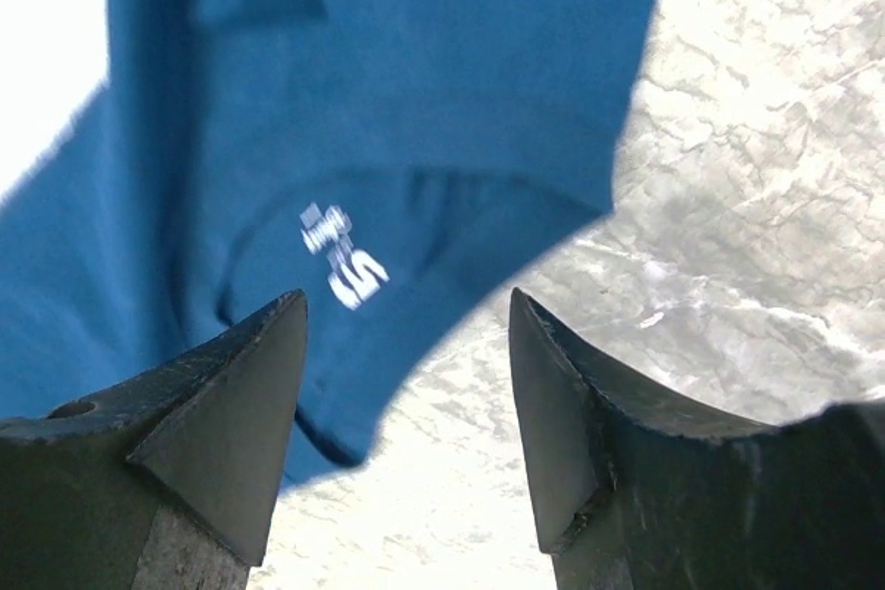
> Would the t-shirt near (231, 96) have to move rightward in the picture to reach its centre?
yes
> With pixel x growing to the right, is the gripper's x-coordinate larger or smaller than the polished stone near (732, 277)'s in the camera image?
smaller
